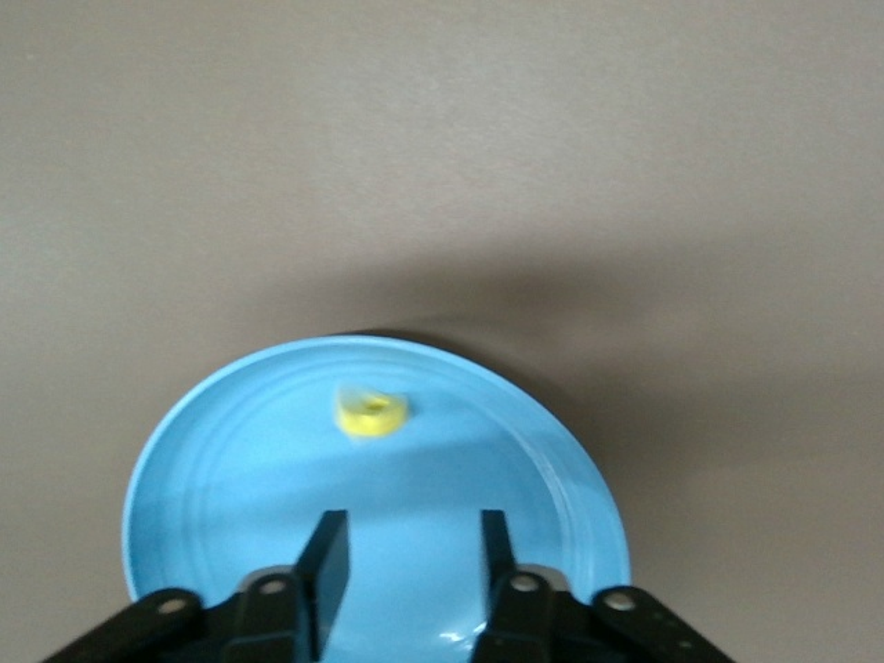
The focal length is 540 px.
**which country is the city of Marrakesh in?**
Morocco

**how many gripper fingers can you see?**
Two fingers

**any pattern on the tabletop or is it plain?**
It's plain, with no printed pattern.

**How far does the hand have to reach forward to get level with the blue plate at x=236, y=470? Measure in millimetres. Number only.**
53

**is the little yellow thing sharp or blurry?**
Blurry

**In the gripper's frame of reference, is the blue plate at x=236, y=470 up or down from the jaws' axis, and how much? Measure in millimetres.**
up: 4

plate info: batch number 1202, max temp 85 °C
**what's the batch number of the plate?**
The plate's batch number is 1202.

**How far do I need to slide sideways to line up with the blue plate at x=236, y=470? Measure in millimetres.**
left: 75

